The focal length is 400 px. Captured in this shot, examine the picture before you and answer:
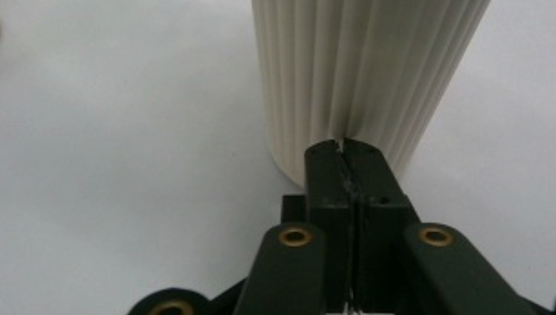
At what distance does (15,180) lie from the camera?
0.151 meters

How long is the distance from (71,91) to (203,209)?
3.18 inches

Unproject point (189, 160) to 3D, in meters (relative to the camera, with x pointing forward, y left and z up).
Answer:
(0.151, 0.033, -0.001)

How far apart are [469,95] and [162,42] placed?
13.7 cm

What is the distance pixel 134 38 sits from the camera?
0.183m

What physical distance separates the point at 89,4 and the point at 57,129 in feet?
0.239

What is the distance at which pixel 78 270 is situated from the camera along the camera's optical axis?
0.133m

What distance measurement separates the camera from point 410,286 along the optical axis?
0.070 meters

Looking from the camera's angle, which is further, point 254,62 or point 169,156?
point 254,62

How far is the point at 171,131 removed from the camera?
0.517 ft

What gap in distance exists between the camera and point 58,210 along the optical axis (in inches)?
5.66

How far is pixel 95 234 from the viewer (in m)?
0.139

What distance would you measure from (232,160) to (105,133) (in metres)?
0.052

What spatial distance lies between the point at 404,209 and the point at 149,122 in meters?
0.117

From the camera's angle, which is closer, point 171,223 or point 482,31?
point 171,223

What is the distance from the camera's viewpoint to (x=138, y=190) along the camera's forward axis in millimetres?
146

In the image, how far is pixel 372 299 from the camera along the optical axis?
0.078 meters

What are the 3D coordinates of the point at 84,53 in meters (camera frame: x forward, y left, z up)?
(0.180, 0.086, 0.047)

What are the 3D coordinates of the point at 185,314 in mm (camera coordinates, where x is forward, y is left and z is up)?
(59, 14, -23)

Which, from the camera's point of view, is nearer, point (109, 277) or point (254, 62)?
point (109, 277)

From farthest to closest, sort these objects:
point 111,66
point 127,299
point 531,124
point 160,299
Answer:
point 111,66 → point 531,124 → point 127,299 → point 160,299

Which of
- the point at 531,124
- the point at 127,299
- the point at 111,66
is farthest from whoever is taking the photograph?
the point at 111,66

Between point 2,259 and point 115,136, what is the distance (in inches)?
2.14
